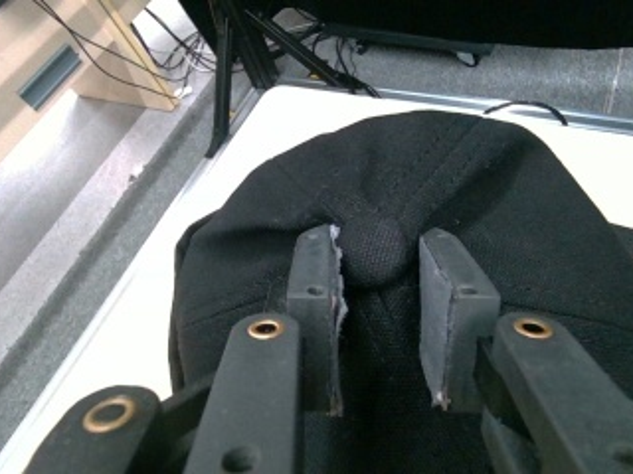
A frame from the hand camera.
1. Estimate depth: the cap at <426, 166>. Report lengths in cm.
The cap at <426, 166> has a depth from the camera of 12.7 cm.
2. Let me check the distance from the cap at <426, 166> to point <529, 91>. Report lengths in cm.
The actual distance between the cap at <426, 166> and point <529, 91> is close to 133.9 cm.
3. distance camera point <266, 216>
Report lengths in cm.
In camera coordinates, point <266, 216> has a depth of 13.0 cm.
